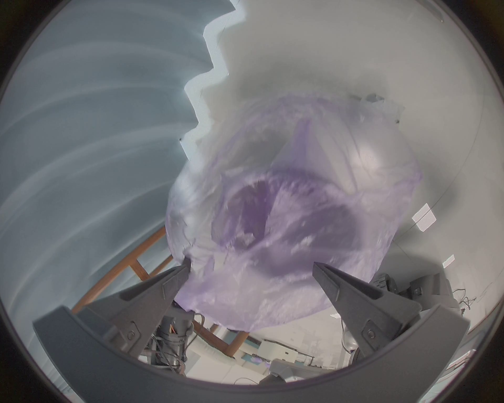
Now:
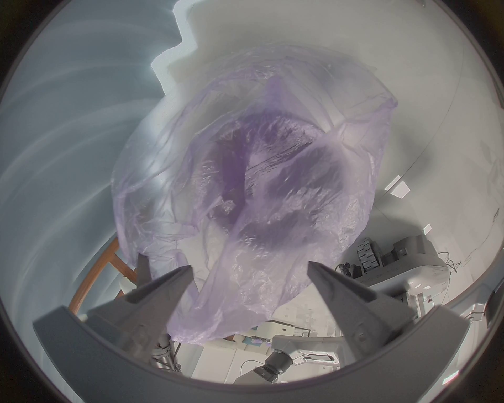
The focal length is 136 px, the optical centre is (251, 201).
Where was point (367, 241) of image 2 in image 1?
[383, 278]
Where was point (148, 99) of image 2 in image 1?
[182, 123]
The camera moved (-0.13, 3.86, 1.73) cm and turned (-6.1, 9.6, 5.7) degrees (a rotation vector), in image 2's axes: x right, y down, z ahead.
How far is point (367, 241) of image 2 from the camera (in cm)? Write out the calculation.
Match in image 1: (383, 278)
Lens distortion: too large to triangulate
Estimated depth ≈ 40.3 cm
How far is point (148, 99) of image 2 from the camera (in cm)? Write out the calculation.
Match in image 1: (182, 123)
Lens distortion: too large to triangulate
Estimated depth ≈ 26.7 cm
